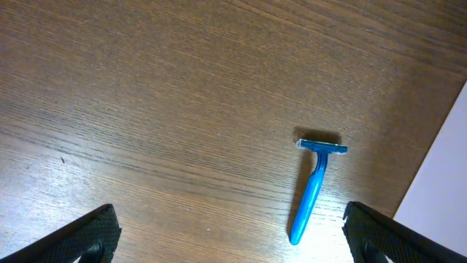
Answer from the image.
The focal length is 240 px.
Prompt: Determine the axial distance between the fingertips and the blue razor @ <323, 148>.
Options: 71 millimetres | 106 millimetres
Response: 106 millimetres

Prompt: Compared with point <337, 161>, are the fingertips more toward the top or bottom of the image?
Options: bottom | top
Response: bottom

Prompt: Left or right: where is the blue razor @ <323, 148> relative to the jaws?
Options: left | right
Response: right

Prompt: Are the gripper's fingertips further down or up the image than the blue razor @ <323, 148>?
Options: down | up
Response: down

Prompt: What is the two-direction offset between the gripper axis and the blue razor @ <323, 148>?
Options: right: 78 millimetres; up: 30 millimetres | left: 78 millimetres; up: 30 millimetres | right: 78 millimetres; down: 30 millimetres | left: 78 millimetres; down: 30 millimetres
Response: right: 78 millimetres; down: 30 millimetres

